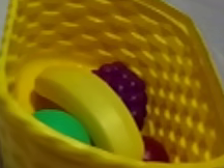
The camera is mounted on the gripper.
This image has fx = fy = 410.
(1) How far from the camera would you say the banana at 94,107 is?
Solution: From where the picture was taken, the banana at 94,107 is about 11.8 inches away.
(2) Estimate depth: the small red fruit at 156,150.
Solution: The small red fruit at 156,150 sits 12.7 inches from the camera.
(3) Give me the range from the camera to the surface at 22,142.
Solution: Relative to the camera, the surface at 22,142 sits at a depth of 9.0 inches.
